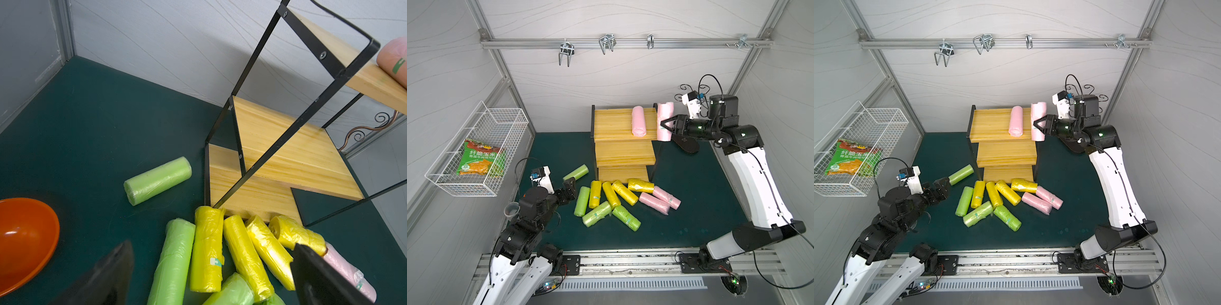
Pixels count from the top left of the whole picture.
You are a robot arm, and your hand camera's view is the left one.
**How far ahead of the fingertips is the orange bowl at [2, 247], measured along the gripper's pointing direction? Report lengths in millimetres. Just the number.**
99

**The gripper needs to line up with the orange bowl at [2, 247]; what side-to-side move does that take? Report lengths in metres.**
left 0.284

